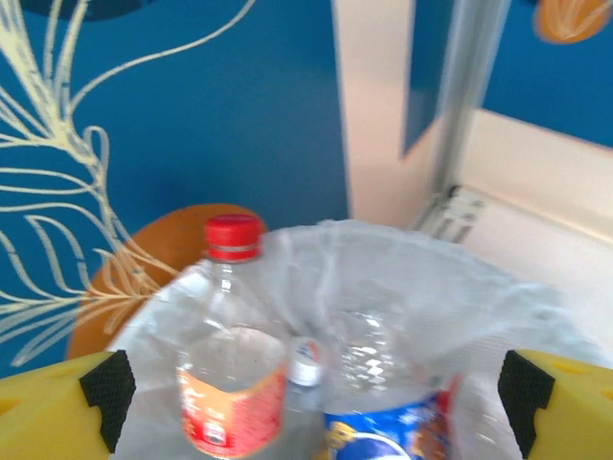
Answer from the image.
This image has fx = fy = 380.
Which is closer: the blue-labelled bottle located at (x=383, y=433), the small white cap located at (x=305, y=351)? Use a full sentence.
Of the blue-labelled bottle located at (x=383, y=433) and the small white cap located at (x=305, y=351), the lower depth value goes to the blue-labelled bottle.
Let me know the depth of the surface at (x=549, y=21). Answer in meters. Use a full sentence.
From the lens, the surface at (x=549, y=21) is about 0.383 m away.
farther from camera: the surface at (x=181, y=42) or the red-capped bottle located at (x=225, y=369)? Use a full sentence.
In this photo, of the surface at (x=181, y=42) and the red-capped bottle located at (x=225, y=369), the more distant one is the red-capped bottle located at (x=225, y=369).
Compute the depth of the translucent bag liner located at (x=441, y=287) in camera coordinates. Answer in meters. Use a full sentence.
The translucent bag liner located at (x=441, y=287) lies at roughly 0.225 m from the camera.
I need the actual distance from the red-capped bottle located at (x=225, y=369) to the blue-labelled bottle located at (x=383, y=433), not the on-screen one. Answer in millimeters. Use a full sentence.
The distance of the red-capped bottle located at (x=225, y=369) from the blue-labelled bottle located at (x=383, y=433) is about 101 mm.
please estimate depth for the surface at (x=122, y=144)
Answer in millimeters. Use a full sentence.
The surface at (x=122, y=144) is at a depth of 166 mm.
